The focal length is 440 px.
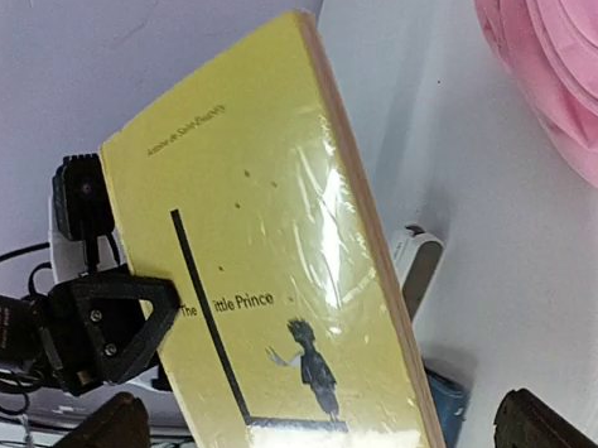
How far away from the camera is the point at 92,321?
0.745 feet

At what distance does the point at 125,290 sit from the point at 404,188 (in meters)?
0.263

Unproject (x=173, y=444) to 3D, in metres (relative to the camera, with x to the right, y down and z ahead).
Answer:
(-0.248, 0.431, 0.754)

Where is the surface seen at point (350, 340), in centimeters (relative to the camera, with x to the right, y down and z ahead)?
(1.8, 4.2, 15.3)

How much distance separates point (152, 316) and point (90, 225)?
8.8 cm

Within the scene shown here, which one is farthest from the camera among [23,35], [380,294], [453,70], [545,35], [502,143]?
[23,35]

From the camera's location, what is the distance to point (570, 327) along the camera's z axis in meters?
0.215

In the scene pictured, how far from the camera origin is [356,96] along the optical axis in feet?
1.630

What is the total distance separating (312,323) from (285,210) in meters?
0.044

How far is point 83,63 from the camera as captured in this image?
0.561 meters

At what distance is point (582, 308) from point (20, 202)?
0.692 metres

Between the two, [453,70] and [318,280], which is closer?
[318,280]

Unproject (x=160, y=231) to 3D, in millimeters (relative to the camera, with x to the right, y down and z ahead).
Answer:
(-68, 4, 206)

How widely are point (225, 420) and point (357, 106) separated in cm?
38.3

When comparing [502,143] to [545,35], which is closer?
[545,35]

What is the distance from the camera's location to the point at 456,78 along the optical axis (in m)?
0.337

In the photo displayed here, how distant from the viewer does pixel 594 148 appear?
166 mm

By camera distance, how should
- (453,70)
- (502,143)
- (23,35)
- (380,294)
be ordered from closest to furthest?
(380,294), (502,143), (453,70), (23,35)

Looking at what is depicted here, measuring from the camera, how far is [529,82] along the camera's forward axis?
198mm

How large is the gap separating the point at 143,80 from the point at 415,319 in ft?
1.673

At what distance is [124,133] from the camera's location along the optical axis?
0.693 ft

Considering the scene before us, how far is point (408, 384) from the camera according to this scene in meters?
0.142

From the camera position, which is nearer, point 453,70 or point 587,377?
point 587,377
